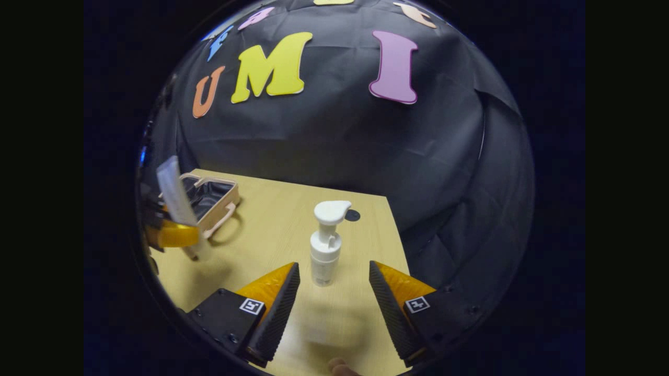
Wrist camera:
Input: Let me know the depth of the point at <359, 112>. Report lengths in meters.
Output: 0.508 meters
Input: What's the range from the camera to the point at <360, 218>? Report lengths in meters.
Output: 0.532 meters
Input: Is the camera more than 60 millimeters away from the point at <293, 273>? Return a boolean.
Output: true
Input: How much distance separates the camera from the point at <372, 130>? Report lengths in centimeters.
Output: 55.1 centimeters
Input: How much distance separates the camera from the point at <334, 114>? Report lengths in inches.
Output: 20.5 inches
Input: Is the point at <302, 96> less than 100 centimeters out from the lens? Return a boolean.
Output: true
